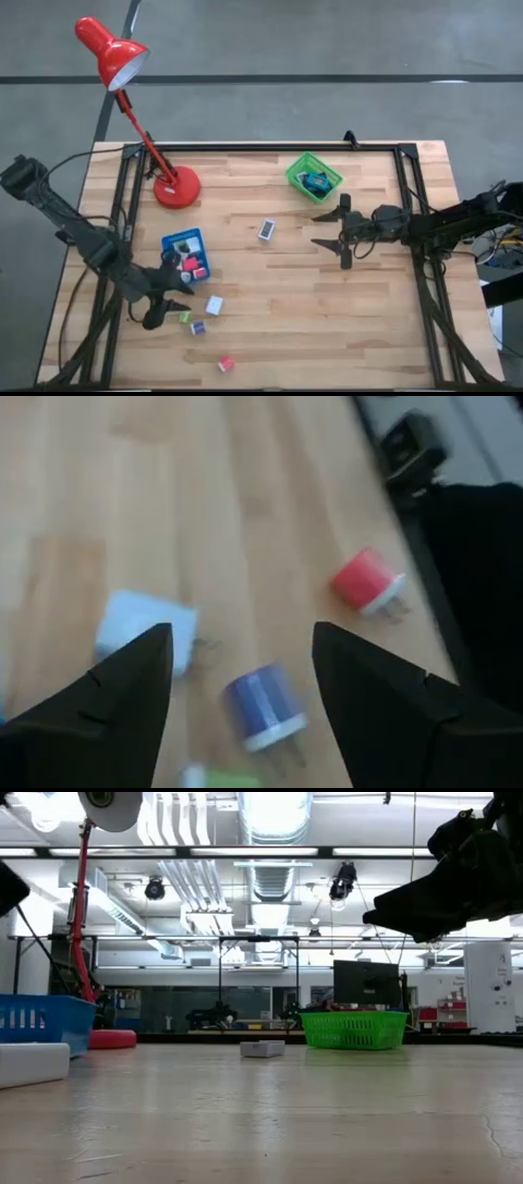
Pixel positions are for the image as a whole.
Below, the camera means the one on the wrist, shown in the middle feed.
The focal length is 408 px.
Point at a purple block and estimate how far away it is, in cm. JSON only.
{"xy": [263, 704], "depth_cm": 19.4}
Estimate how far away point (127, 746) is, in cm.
6.6
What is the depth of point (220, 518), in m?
0.28
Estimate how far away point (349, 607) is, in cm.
27.3
